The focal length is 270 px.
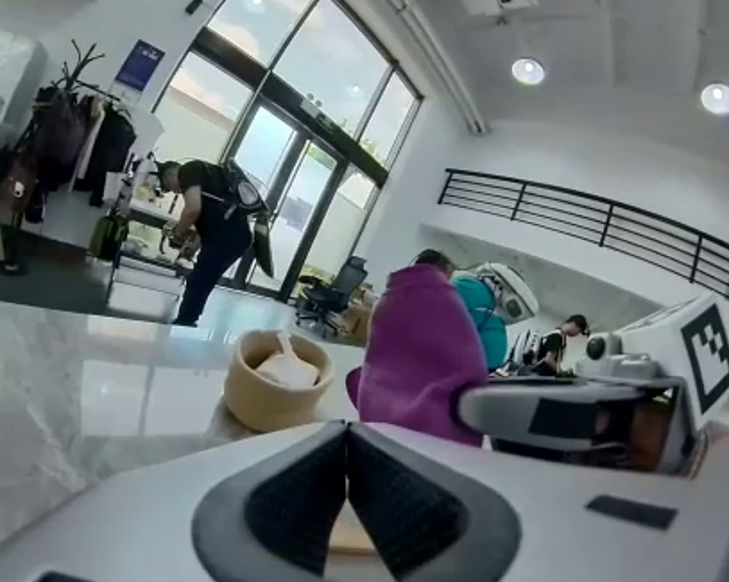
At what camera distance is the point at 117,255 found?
1.62 metres

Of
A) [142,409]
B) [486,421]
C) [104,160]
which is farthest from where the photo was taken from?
[104,160]

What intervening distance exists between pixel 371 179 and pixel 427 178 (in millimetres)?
1241

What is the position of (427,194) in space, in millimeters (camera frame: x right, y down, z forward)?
(1238, -1885, 5102)

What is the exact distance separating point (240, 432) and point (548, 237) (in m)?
4.96

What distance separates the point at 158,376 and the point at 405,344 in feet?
1.25

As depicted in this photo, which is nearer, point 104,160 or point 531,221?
point 104,160

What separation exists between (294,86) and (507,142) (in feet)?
13.59

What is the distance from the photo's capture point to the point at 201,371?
1.325 ft

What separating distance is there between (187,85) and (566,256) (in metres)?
5.58

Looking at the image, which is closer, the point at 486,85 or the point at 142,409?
the point at 142,409

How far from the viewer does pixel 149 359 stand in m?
0.35

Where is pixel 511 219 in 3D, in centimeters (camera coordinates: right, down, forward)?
(257.5, -124.2, 440.5)

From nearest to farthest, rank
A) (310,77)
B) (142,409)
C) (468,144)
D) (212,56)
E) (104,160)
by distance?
(142,409)
(104,160)
(212,56)
(310,77)
(468,144)

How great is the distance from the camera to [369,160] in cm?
420.4

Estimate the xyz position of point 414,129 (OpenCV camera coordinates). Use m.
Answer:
(0.942, -2.910, 4.476)

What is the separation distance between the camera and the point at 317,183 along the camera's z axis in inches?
149.58

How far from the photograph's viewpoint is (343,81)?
340.0cm

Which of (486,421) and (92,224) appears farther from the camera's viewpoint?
(92,224)

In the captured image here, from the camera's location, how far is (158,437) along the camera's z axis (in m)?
0.24

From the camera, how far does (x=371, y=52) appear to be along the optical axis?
11.566 feet

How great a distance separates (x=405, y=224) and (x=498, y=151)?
8.064 ft

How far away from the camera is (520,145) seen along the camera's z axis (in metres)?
4.55
